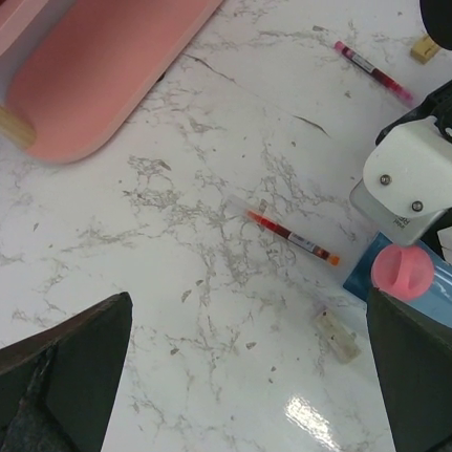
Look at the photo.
The pen located at x=340, y=47 sits 0.482m from the camera.
Relative to the end effector, the pen located at x=340, y=47 falls on the right.
